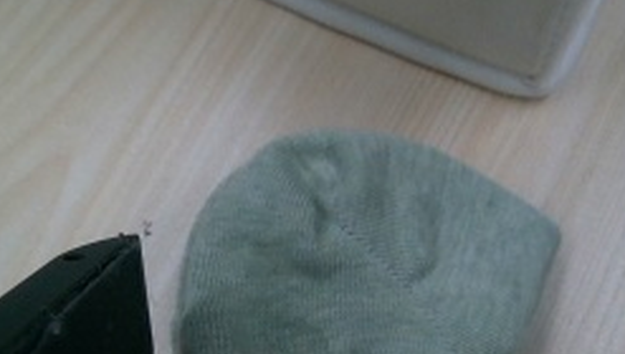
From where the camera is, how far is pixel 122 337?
0.081m

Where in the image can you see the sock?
(360, 314)

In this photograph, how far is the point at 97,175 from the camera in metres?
0.173

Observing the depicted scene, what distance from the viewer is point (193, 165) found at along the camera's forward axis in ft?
0.558

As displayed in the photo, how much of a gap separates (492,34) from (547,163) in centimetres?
4.2

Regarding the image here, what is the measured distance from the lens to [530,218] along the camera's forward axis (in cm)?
14.0

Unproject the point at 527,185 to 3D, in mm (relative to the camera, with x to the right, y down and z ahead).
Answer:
(62, 2, 154)

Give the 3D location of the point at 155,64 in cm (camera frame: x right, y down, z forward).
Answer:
(-5.0, -3.6, 18.6)

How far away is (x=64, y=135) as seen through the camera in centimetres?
18.0

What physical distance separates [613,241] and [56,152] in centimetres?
16.7

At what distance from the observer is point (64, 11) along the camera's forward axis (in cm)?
19.9

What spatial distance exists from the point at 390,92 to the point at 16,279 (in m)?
0.122

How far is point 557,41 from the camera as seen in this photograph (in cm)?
13.4

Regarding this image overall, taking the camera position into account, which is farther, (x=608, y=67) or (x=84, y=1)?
(x=84, y=1)

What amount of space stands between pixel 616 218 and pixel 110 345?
0.133 m

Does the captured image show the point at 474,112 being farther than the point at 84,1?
No

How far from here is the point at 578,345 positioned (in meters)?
0.135

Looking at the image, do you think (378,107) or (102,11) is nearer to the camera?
(378,107)
